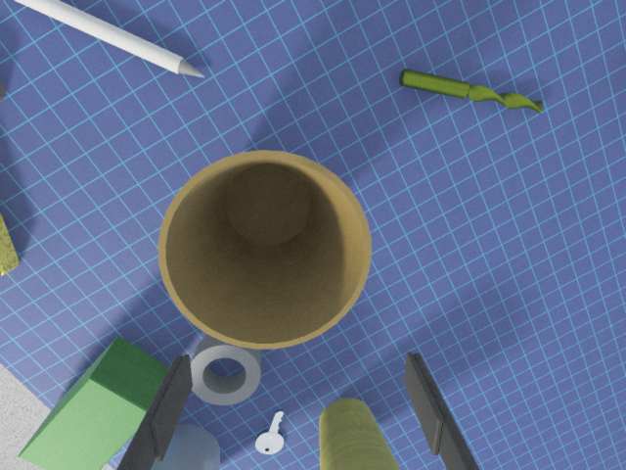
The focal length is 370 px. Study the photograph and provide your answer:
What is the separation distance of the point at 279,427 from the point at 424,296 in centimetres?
16.9

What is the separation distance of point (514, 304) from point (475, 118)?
0.16 m

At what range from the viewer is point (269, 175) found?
246 mm

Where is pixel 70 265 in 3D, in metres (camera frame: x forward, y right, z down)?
(0.253, -0.168, 0.021)

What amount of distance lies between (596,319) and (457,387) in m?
0.14

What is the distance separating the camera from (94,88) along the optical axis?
0.730ft

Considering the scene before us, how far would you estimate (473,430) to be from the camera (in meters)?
0.34

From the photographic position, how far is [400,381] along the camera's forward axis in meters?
0.32

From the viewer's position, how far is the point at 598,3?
24.1 cm

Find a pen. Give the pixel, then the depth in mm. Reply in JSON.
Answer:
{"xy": [112, 35], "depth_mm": 207}

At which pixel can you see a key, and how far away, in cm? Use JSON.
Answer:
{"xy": [271, 437], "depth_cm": 31.4}

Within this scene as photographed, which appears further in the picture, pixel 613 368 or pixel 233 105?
pixel 613 368

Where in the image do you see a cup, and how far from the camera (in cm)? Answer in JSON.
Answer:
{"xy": [264, 250], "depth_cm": 25.3}

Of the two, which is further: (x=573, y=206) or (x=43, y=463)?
(x=573, y=206)

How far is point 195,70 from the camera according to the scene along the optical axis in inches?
8.65

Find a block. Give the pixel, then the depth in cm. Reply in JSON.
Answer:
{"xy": [98, 410], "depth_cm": 23.6}

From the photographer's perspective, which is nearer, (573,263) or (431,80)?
(431,80)

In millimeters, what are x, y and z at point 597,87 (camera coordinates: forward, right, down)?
(258, 200, -104)

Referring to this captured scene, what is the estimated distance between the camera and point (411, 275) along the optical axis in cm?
28.6

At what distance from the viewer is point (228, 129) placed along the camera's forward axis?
9.38 inches

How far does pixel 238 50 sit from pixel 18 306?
0.764 ft
